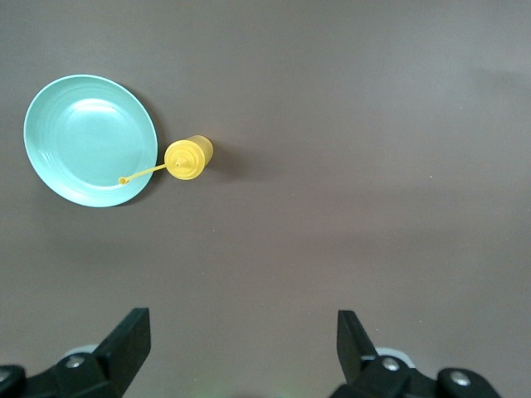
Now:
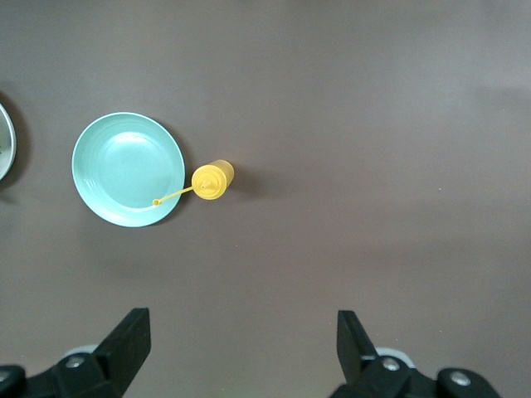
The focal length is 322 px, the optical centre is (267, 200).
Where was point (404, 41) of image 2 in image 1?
[405, 13]
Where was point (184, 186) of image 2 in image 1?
[156, 163]
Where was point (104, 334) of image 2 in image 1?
[64, 323]
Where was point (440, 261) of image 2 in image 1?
[425, 251]
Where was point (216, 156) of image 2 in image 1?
[193, 131]
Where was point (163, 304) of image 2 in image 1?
[132, 292]
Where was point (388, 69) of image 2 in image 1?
[386, 43]
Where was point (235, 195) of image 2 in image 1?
[213, 175]
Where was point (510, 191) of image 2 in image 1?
[500, 181]
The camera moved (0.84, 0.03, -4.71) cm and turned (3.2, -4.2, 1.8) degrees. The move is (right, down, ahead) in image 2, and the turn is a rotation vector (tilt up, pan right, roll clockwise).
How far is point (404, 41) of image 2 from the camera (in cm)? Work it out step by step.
In image 1: (405, 13)
Lens distortion: small
Without the rotation = (405, 13) rotated by (-3.2, 4.2, -1.8) degrees = (423, 26)
Shift in x = 423 − 404 = 19 px
Pixels from centre = 423 − 267 = 156 px
Depth = (focal length × move right − pixels from centre × move ahead) ÷ shift = (322 × 0.84 − 156 × (-4.71)) ÷ 19 = (270.48 − (-734.76)) ÷ 19 = 1005.24 ÷ 19 = 52.9 cm
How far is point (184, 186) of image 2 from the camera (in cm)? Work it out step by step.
In image 1: (156, 163)
Lens distortion: small
Without the rotation = (156, 163) rotated by (-3.2, 4.2, -1.8) degrees = (181, 185)
Shift in x = 181 − 184 = -3 px, too small to triangulate
Depth ≈ 58.0 cm
